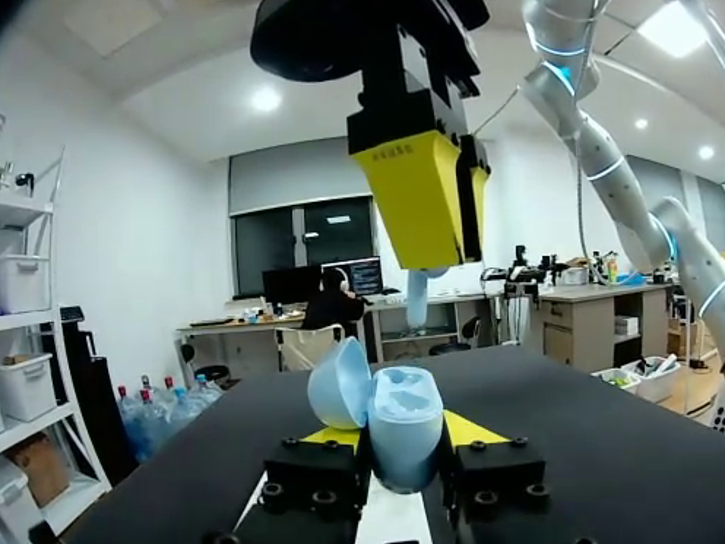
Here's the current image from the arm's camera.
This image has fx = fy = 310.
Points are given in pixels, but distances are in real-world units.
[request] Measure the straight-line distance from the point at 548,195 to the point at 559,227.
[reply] Looks like 353 millimeters.
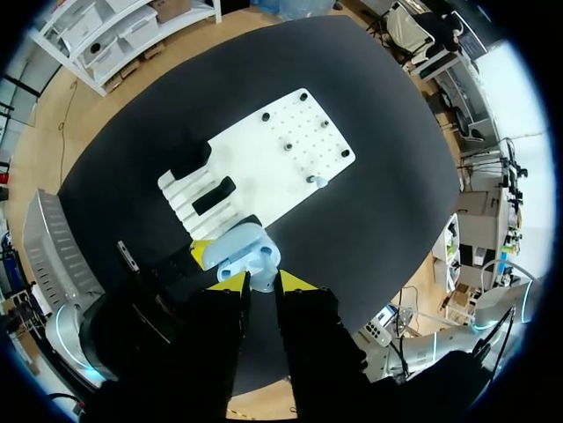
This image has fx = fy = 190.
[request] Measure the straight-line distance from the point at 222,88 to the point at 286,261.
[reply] Looks like 310 millimeters.
